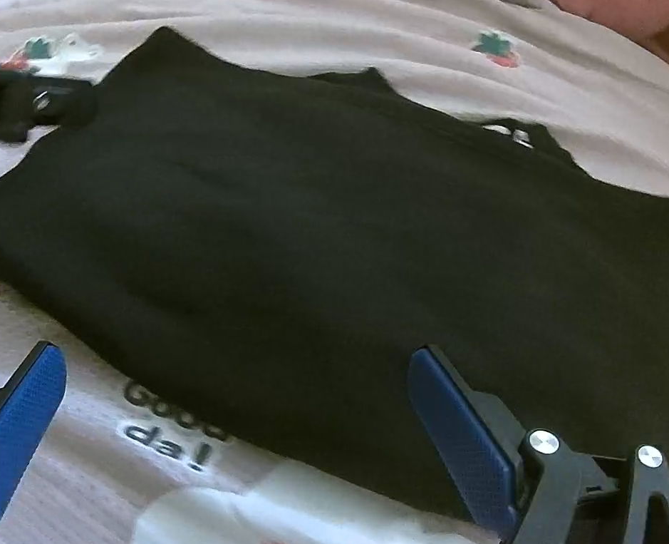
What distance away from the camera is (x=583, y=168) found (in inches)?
10.59

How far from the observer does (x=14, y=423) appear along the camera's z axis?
0.070 meters

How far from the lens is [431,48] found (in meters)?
0.328

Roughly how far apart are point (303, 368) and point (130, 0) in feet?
1.339

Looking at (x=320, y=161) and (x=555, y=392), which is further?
(x=320, y=161)

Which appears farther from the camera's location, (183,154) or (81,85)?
(183,154)

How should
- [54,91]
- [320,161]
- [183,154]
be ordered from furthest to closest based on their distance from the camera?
1. [320,161]
2. [183,154]
3. [54,91]

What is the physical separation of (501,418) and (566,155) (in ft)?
0.800

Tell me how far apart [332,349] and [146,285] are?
2.97 inches

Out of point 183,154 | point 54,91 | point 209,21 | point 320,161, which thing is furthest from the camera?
point 209,21

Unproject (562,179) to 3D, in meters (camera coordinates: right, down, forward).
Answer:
(0.150, -0.054, 0.251)

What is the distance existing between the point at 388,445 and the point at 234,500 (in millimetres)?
55

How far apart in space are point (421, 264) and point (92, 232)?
5.55 inches

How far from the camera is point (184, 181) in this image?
18.6cm

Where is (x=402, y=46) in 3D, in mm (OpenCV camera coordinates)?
(64, -181, 326)

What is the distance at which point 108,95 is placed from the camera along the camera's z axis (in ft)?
0.760

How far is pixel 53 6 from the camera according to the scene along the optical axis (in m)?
0.327

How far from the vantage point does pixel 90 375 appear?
0.478 feet

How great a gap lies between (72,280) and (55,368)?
7.8 cm

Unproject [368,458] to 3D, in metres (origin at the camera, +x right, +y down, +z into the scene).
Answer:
(0.014, 0.063, 0.140)

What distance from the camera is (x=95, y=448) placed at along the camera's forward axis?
0.418 feet

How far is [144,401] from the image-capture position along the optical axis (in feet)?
0.476

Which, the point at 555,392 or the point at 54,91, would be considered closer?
the point at 54,91
